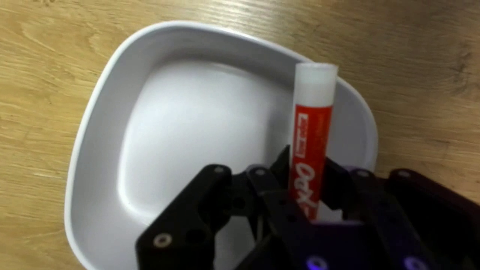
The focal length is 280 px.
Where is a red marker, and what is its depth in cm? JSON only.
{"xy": [315, 74], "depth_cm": 11.9}
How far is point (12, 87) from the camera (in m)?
0.215
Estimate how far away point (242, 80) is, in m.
0.220
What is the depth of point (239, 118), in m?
0.224
